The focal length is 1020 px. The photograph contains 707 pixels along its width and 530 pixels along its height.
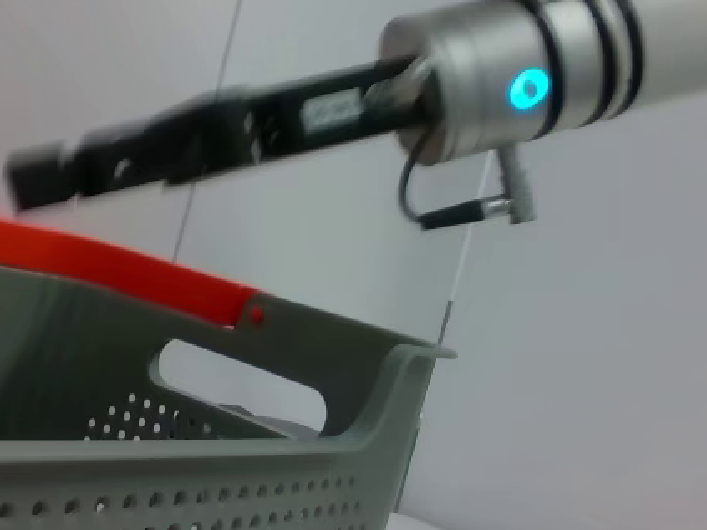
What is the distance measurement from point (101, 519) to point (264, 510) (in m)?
0.074

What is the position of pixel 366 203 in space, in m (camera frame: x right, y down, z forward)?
(0.011, -0.049, 0.806)

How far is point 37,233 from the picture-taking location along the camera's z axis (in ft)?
1.753

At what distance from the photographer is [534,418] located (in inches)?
36.17

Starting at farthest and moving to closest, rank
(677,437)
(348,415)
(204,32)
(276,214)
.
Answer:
(677,437)
(276,214)
(204,32)
(348,415)

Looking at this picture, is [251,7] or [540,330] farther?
[540,330]

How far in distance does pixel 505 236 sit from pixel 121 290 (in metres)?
0.484

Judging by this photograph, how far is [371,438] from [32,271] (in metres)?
0.254

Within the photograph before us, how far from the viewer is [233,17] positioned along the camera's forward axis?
2.076 ft

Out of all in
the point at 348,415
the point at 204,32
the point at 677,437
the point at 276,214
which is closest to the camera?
the point at 348,415

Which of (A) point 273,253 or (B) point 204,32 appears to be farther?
(A) point 273,253

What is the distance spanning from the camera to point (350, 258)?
0.804 m

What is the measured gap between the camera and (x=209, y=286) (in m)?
0.524

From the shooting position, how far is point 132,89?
579 millimetres

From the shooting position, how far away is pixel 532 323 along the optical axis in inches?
36.52

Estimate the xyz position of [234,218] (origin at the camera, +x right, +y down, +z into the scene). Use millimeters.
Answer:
(-79, -32, 678)

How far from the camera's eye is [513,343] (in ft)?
3.064

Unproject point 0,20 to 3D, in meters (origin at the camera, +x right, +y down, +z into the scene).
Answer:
(-0.175, -0.122, 0.500)

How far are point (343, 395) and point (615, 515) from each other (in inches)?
19.54

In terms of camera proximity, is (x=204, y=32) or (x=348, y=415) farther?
(x=204, y=32)

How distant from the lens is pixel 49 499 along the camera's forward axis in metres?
0.250

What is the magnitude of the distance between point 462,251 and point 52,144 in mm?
496

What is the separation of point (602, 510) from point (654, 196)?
0.271 m
